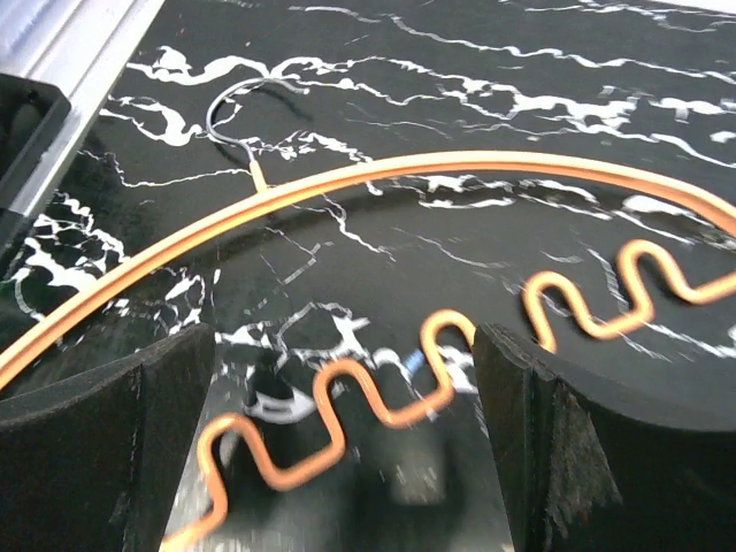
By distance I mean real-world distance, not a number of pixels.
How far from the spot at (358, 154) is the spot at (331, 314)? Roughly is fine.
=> 8 cm
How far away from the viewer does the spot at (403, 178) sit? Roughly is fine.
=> 22 cm
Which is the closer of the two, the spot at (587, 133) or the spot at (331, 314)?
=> The spot at (331, 314)
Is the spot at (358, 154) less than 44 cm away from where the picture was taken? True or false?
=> True
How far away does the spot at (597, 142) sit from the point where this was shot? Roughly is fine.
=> 23 cm
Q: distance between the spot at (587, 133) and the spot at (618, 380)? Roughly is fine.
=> 13 cm
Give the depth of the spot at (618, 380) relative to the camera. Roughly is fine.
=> 19 cm
